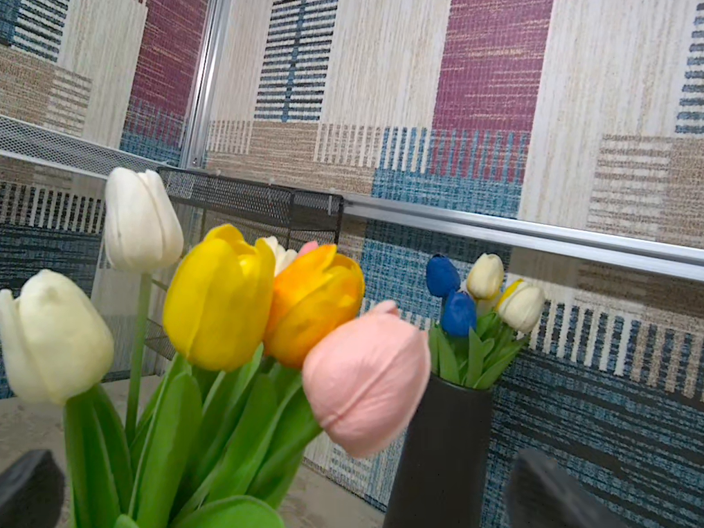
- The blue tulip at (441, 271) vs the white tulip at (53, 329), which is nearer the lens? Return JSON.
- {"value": "white tulip"}
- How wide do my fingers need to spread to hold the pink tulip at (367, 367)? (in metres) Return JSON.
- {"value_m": 0.042}
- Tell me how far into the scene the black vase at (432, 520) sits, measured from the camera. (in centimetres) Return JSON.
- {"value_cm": 47.0}
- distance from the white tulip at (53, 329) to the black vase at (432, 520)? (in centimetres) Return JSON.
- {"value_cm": 46.0}
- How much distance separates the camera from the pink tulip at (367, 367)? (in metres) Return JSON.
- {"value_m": 0.142}
